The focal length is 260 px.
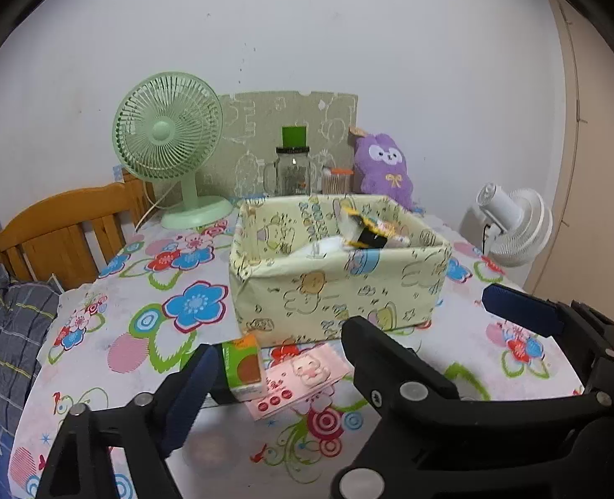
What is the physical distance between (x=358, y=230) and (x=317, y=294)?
86mm

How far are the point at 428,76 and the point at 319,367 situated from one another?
810mm

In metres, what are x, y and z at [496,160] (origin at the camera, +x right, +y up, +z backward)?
(0.703, 0.359, -0.726)

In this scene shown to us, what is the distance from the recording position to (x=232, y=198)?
656mm

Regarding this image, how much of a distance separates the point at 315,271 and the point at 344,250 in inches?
2.76

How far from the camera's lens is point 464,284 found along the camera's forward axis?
326mm

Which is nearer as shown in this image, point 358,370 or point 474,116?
point 358,370

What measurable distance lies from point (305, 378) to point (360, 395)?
0.163 ft

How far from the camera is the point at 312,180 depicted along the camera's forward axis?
69.1 centimetres

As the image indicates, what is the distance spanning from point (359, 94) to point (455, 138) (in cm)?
35.0

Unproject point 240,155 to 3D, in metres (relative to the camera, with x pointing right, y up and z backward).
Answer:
(-0.171, 0.250, -0.628)

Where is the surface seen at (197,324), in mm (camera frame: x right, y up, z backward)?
(-121, -81, -257)

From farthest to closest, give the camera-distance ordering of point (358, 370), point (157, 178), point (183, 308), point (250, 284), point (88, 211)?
point (88, 211) → point (157, 178) → point (183, 308) → point (250, 284) → point (358, 370)

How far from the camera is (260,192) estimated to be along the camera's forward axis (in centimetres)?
68.3

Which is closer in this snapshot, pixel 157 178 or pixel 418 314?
pixel 418 314

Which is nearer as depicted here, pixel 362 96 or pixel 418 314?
pixel 418 314

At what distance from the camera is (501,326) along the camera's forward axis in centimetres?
24.6

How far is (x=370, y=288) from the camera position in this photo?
0.700 feet

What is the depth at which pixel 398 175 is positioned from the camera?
0.579m

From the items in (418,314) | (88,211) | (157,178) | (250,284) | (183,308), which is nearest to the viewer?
(250,284)

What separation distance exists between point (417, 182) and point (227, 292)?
67.2 cm

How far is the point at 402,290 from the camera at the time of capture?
0.726ft

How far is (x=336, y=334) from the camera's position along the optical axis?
9.20 inches
